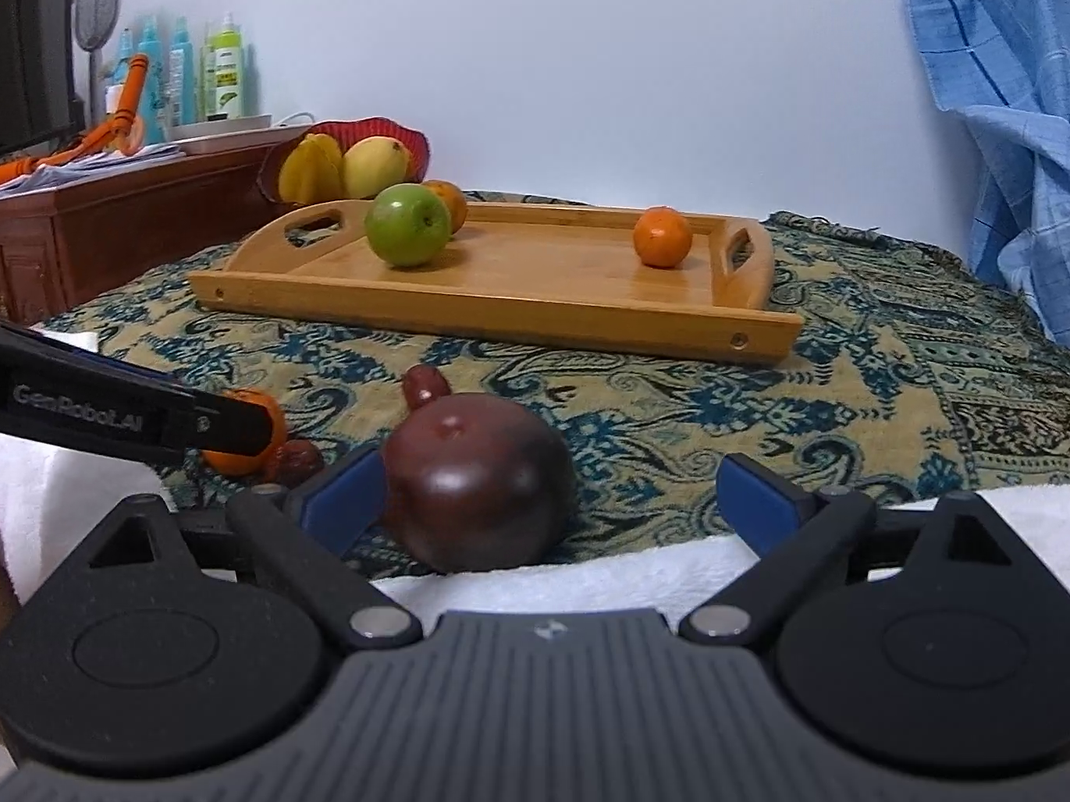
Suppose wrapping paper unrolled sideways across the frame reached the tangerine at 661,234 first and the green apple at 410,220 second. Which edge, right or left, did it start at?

right

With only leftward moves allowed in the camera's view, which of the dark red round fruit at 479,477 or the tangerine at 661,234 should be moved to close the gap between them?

the tangerine

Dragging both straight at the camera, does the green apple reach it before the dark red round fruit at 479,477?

no

